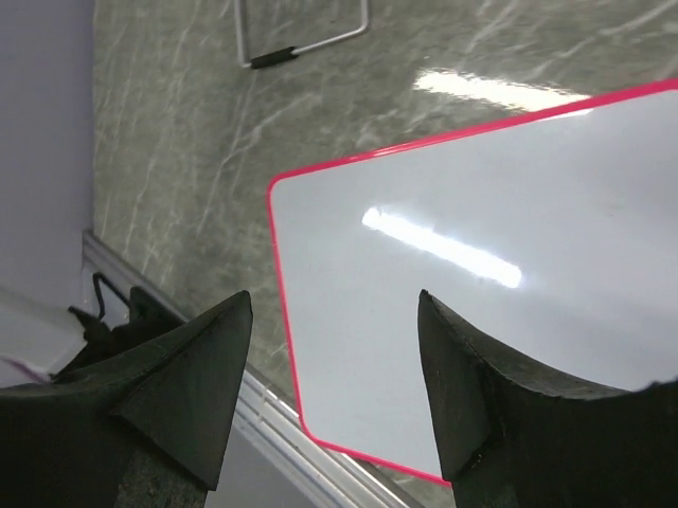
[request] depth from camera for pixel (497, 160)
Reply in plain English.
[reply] It's 28.1cm away.
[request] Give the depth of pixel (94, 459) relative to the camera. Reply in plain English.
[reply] It's 6.0cm away.
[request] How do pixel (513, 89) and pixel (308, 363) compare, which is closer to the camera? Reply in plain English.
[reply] Going with pixel (513, 89).
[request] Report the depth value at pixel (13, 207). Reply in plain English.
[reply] Pixel (13, 207) sits about 64.5cm away.
